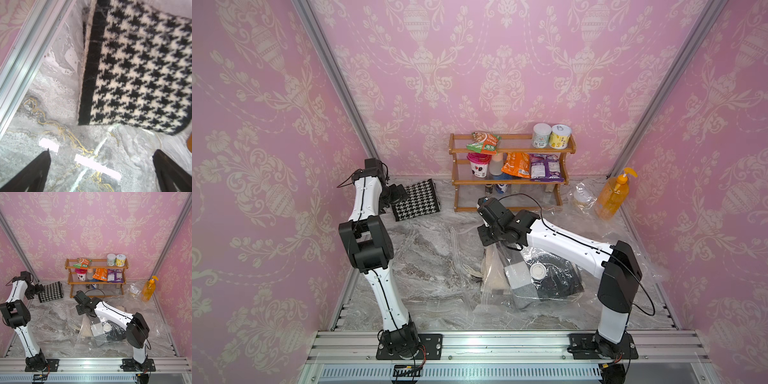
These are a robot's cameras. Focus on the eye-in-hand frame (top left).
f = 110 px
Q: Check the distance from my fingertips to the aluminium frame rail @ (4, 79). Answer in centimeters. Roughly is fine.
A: 19 cm
